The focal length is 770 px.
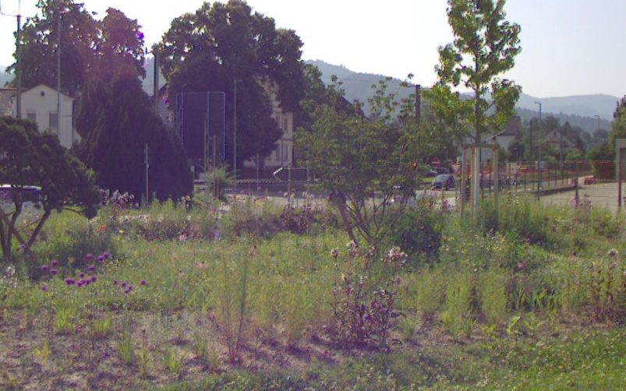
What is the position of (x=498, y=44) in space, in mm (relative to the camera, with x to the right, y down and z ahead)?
(3872, -3133, 17172)

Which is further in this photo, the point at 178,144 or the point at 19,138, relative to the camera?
the point at 178,144

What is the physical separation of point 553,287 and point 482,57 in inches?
357

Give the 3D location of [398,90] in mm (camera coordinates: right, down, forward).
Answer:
(1298, -1602, 12483)

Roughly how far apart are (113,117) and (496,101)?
2931cm

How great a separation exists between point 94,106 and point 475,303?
37.4 m

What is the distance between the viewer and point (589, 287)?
27.2 feet

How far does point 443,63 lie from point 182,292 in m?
11.3

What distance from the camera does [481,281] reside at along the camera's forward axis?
7861 millimetres

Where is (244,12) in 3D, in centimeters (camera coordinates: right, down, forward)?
(-704, -1763, 7587)

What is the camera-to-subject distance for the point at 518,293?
8976 millimetres

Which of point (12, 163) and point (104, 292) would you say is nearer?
point (104, 292)

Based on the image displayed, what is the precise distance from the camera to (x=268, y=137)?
263 ft

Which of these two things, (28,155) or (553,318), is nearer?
(553,318)

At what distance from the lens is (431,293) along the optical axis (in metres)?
8.96

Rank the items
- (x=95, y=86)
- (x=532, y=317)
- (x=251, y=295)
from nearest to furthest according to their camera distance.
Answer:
1. (x=251, y=295)
2. (x=532, y=317)
3. (x=95, y=86)

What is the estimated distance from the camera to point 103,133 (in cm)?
4111

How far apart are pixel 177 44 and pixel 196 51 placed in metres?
3.23

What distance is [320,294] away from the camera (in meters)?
6.93

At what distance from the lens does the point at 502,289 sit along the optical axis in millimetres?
9076

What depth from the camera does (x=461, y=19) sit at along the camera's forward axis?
16868mm

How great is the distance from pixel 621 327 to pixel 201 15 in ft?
239

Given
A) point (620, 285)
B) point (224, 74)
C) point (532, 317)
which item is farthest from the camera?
point (224, 74)
